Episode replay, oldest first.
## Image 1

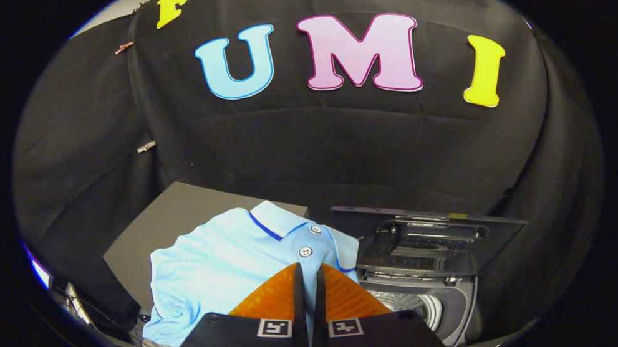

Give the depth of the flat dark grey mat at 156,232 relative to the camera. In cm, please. About 31.5cm
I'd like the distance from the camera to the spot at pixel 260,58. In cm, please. About 56.3cm
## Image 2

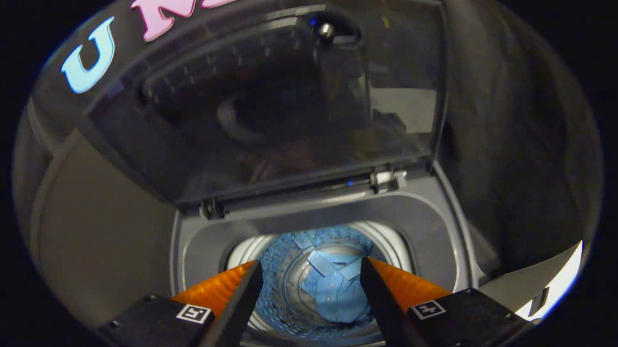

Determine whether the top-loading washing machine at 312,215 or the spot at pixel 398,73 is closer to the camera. The spot at pixel 398,73
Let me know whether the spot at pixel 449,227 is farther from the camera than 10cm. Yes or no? Yes
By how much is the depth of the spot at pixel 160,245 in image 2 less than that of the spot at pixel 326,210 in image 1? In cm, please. 71.9cm
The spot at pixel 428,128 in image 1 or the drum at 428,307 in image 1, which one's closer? The drum at 428,307 in image 1
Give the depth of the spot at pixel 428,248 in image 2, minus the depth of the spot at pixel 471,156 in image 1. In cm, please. -36.9cm
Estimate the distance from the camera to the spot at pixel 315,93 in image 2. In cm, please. About 15.7cm
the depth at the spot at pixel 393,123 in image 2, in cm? About 18.6cm
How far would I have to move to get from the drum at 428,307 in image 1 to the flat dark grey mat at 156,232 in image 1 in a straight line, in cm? About 67.1cm
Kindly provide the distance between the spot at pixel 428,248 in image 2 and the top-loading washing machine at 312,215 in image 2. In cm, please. About 16.0cm
